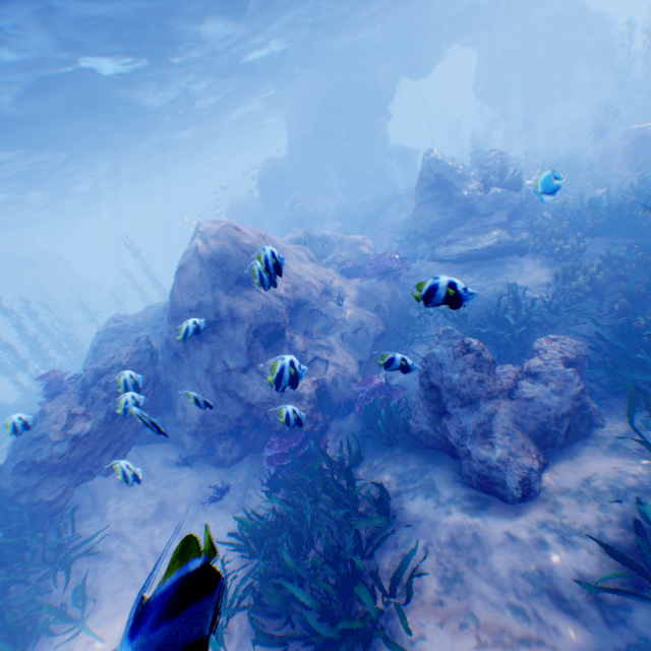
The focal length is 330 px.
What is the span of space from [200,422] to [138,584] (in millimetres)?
3387

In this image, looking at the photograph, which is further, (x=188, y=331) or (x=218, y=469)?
(x=218, y=469)

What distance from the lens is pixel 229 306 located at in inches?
323

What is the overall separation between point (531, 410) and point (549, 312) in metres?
4.24

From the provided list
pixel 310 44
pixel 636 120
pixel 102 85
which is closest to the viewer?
pixel 102 85

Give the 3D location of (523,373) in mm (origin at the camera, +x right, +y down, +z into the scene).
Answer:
(3889, 950, 6398)

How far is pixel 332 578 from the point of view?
17.4 ft

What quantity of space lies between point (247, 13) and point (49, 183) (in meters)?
20.9

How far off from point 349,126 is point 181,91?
14111 millimetres

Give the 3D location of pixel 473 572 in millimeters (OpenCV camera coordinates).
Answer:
(2005, 3342, 4410)

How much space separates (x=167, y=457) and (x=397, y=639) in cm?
761

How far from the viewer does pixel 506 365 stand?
7953mm

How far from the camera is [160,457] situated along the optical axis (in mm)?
9406

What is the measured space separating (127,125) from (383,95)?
18.9m

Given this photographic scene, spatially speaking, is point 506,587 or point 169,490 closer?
point 506,587

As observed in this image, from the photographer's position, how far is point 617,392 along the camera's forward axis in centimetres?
639

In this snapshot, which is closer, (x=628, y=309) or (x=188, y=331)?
(x=188, y=331)

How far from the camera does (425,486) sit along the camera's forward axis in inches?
230

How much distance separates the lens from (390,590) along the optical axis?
455cm

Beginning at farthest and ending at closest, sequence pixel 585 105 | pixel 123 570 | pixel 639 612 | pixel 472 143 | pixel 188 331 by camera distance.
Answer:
pixel 472 143, pixel 585 105, pixel 123 570, pixel 188 331, pixel 639 612

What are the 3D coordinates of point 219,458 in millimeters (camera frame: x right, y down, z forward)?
(-3031, 3785, 9281)

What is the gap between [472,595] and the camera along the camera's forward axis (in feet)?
13.8

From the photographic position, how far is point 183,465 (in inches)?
363
